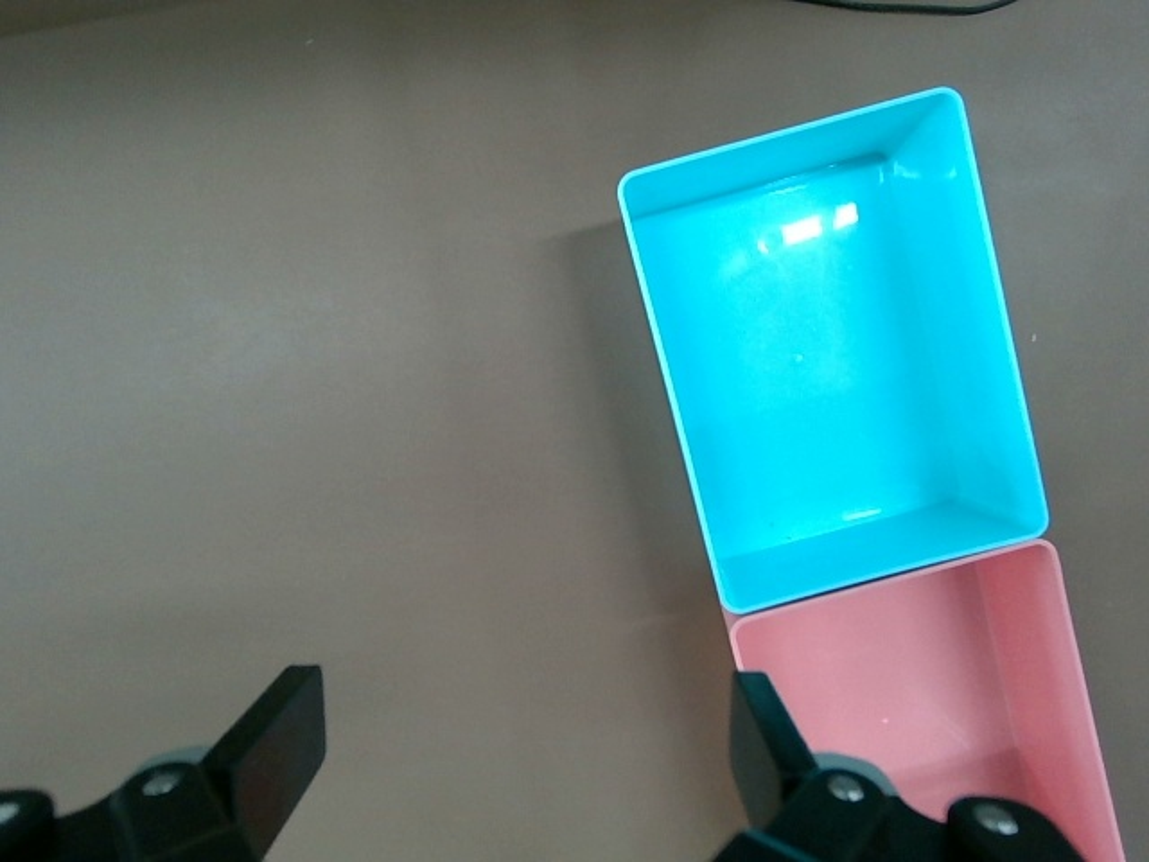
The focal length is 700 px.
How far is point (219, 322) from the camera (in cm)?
58.4
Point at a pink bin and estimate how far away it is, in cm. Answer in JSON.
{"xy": [939, 674], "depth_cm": 60.0}
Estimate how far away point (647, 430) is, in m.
0.59
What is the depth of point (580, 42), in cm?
55.8
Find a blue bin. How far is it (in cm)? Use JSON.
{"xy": [815, 264], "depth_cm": 57.3}
